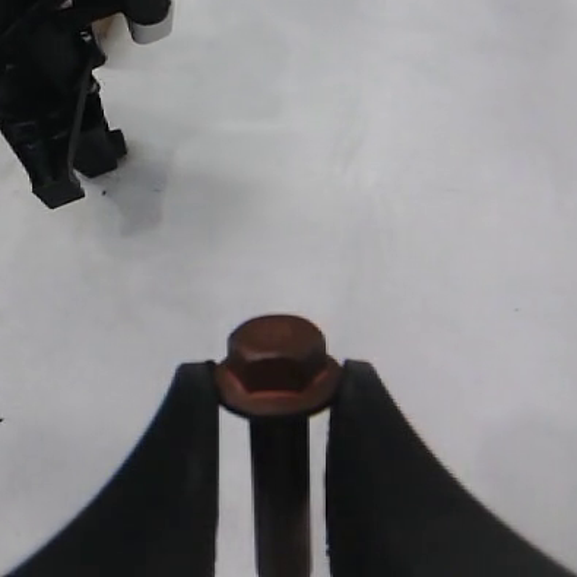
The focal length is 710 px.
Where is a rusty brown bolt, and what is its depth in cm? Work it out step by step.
Pixel: (278, 371)
Edges: (218, 366), (339, 366)
Size in pixels = 339 − 218 = 121 px
True size ≈ 1.8 cm
Distance = focal length × true size ÷ size in pixels = 710 × 1.8 ÷ 121 = 10.6 cm
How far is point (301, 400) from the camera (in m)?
0.103
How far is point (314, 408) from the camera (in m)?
0.099
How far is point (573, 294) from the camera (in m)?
0.410
